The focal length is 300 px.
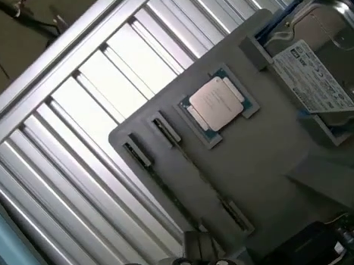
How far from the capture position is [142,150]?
29.0 centimetres

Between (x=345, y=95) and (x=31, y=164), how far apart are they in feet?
0.97

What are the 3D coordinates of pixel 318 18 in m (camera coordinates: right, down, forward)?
(0.081, -0.066, 0.171)

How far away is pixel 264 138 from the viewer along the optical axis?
29.9cm

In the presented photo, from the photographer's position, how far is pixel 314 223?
0.27m

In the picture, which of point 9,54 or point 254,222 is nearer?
point 254,222

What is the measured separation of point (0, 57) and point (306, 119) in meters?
1.28

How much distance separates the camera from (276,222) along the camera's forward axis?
0.990 ft

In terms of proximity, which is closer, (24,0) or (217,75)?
(217,75)

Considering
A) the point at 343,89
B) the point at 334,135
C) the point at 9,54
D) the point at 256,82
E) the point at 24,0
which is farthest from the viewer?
the point at 9,54

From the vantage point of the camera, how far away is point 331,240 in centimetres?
23.5

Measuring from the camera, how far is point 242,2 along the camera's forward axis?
11.87 inches

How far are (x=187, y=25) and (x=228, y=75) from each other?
0.230ft

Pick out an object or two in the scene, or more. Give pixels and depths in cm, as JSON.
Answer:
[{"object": "hard drive", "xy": [326, 72], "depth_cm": 20.2}, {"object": "parts tray", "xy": [287, 163], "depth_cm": 30.0}, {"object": "processor", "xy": [215, 104], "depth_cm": 28.4}]

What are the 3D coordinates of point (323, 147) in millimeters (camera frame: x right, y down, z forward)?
(146, 16, 299)

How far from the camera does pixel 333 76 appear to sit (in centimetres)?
19.8

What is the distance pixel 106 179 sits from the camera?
0.31 meters

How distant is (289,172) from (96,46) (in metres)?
0.23
